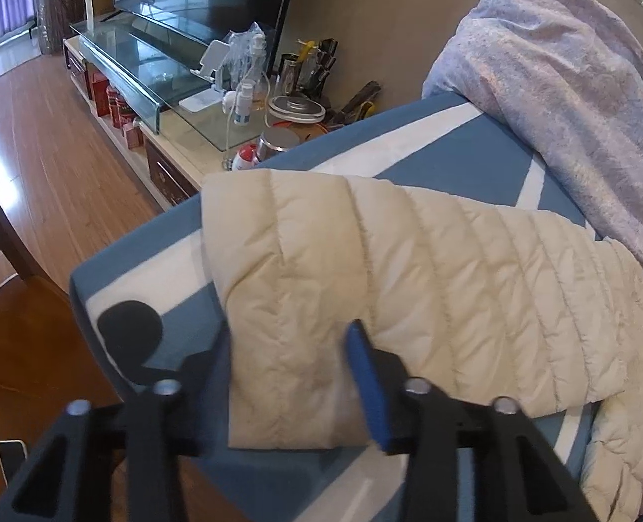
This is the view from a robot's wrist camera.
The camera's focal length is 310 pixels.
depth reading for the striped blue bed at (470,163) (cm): 27.2
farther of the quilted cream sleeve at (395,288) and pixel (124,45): pixel (124,45)
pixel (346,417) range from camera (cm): 11.1
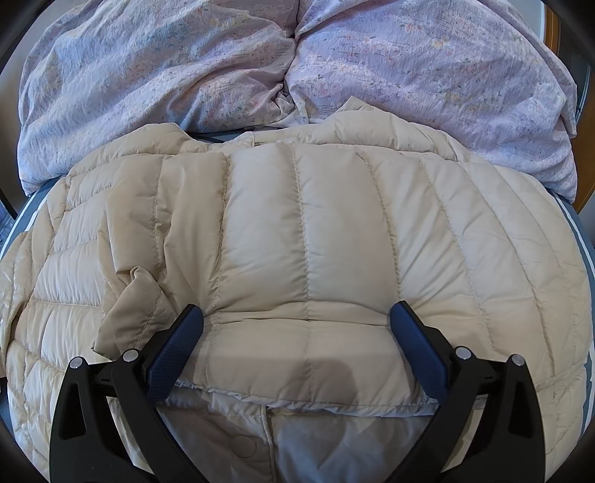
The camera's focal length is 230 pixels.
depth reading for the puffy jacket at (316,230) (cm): 11.7
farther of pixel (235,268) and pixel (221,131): pixel (221,131)
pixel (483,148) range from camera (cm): 19.1
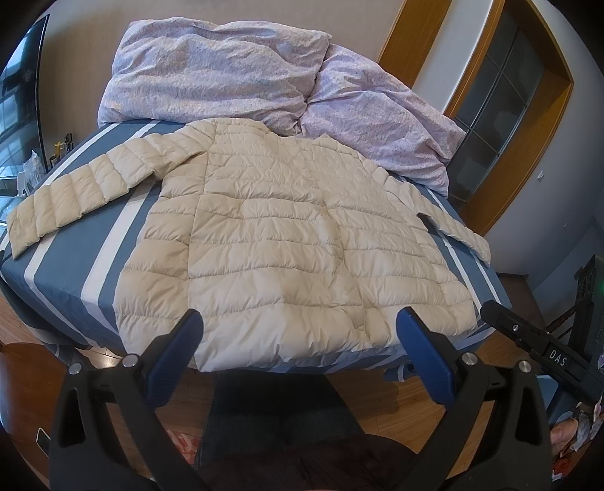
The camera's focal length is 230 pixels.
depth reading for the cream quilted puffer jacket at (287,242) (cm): 28.4
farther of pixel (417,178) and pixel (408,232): pixel (417,178)
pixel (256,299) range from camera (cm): 21.6
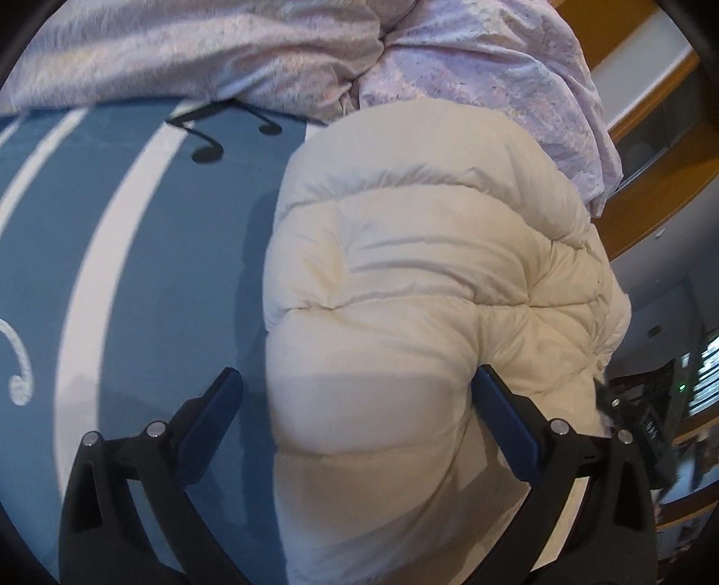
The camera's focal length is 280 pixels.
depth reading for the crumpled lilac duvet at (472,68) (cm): 20.4
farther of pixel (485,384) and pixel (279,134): pixel (279,134)
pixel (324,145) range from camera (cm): 11.6
